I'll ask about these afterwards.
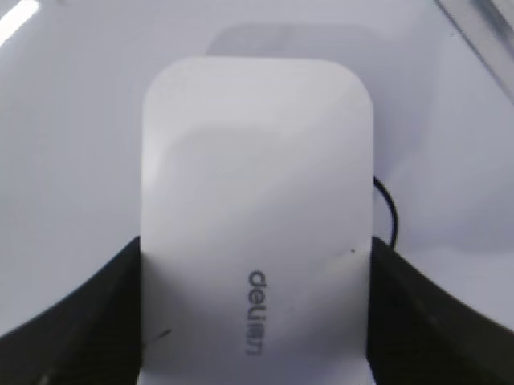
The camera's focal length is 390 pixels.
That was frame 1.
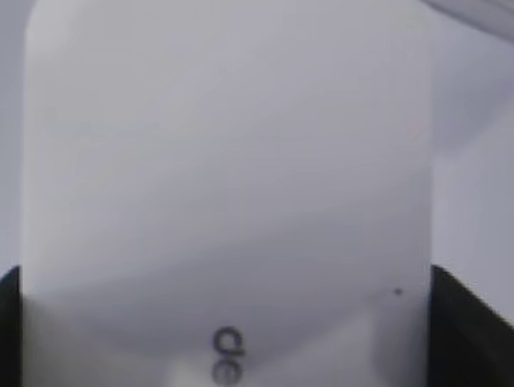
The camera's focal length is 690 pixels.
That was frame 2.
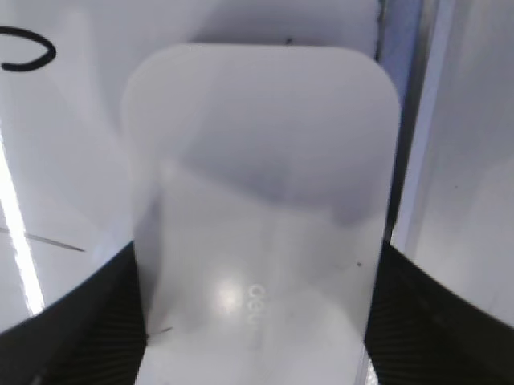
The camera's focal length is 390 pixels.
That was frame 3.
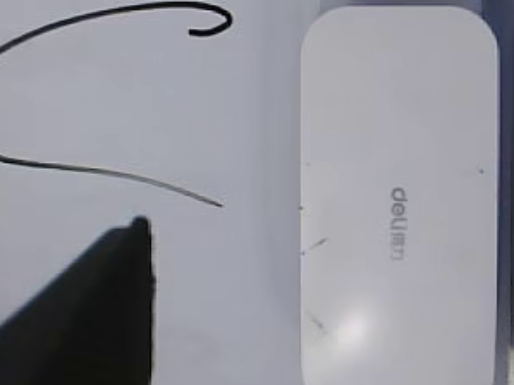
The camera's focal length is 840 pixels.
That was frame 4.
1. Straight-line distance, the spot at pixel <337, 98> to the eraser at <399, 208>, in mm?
39 millimetres
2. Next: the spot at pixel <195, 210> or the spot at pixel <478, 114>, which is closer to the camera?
the spot at pixel <478, 114>
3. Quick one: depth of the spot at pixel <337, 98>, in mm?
258 millimetres
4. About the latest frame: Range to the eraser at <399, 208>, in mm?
259 millimetres
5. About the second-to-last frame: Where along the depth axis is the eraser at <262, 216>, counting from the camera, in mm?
96 millimetres
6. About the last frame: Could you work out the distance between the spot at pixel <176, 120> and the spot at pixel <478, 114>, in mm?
106 millimetres
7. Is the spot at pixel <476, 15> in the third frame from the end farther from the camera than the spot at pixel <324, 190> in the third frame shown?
yes
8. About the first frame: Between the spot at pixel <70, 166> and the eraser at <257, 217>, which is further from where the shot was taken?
the spot at pixel <70, 166>
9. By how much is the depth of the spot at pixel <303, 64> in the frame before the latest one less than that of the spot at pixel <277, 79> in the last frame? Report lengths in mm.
203 millimetres
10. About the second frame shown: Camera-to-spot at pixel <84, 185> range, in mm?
104 millimetres
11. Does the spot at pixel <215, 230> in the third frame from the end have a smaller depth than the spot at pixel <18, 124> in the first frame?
yes
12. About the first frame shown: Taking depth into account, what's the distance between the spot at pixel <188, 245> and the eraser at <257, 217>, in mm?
20 millimetres
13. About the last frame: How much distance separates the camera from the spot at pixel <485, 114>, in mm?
251 millimetres
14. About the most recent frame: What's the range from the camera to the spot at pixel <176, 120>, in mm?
297 millimetres
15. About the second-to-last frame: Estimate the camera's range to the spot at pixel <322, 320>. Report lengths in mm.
105 millimetres
